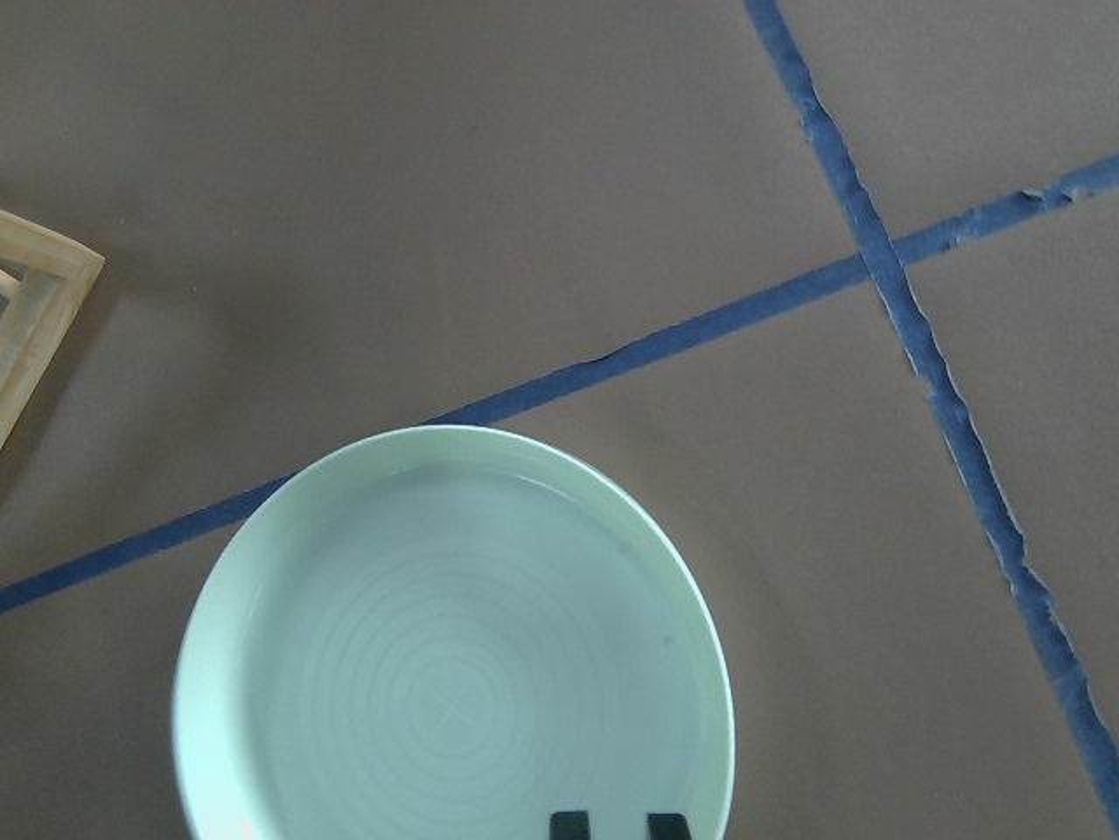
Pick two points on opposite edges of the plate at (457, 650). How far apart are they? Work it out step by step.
Actual span ≈ 18.1 cm
Edge pixels: (186, 632), (715, 632)
Apparent span = 715 - 186 = 529 px
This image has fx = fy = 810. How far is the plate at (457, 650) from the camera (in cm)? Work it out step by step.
Distance = focal length · actual span / apparent span = 810 · 18.1 / 529 = 27.7 cm
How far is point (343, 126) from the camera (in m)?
0.326
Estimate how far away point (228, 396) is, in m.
0.322
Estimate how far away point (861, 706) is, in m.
0.246
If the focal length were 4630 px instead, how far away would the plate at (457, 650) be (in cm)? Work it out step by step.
Distance = focal length · actual span / apparent span = 4630 · 18.1 / 529 = 158.4 cm
